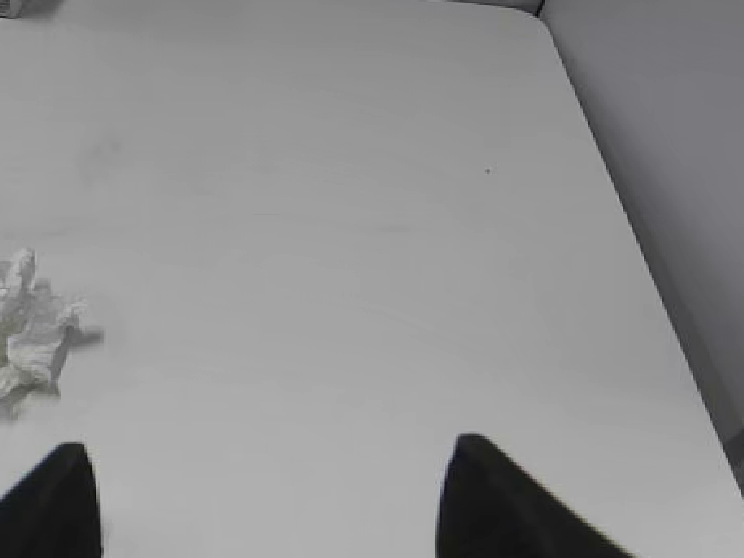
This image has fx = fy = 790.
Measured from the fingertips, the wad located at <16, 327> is 28.0 cm away.
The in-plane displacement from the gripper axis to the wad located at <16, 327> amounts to 11.7 cm to the left and 7.5 cm down.
